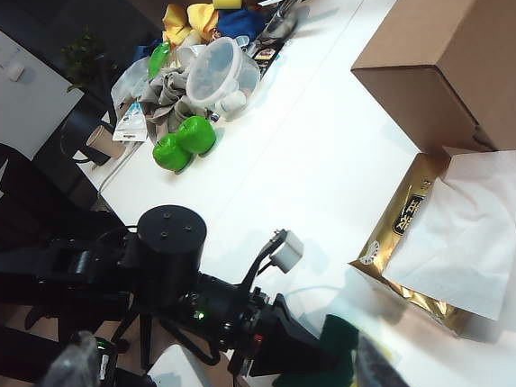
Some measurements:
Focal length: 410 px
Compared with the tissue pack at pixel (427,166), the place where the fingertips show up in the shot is lower.
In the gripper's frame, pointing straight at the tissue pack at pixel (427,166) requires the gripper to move down.
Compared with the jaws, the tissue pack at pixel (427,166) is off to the right.
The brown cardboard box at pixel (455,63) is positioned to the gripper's right.
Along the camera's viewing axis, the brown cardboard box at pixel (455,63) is 285 mm out.
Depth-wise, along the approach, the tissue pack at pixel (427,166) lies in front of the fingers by 275 mm.
